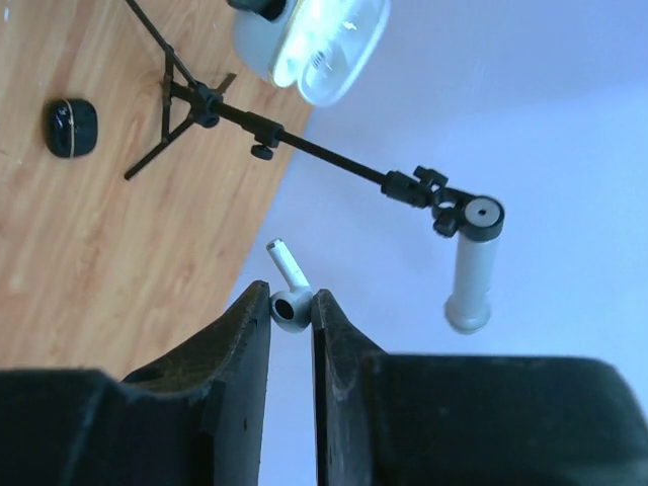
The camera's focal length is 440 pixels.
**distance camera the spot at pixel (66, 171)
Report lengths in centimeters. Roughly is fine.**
About 40cm.

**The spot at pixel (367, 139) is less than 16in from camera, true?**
No.

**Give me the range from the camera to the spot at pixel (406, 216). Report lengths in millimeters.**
About 698mm.

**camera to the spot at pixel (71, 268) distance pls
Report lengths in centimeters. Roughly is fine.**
About 46cm.

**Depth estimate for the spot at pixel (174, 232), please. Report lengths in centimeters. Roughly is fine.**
About 58cm.

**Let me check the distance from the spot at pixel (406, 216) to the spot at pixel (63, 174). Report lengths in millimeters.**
About 482mm.

